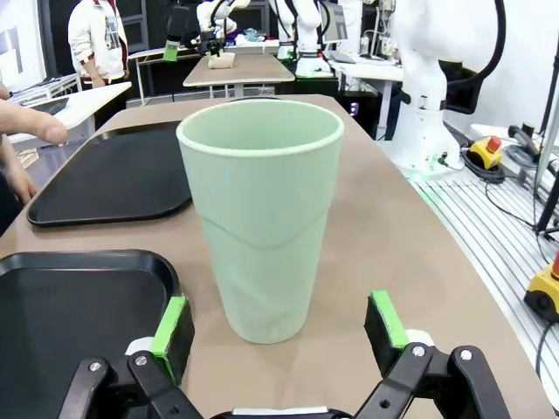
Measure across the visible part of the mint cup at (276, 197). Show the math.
Real span ≈ 15.4 cm
Endpoints: (252, 99), (306, 317)
Span in pixels = √((306 - 252)² + (317 - 99)²) = 225 px
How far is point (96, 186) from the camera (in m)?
0.419
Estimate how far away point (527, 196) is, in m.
0.688
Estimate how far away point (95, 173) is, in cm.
45.5
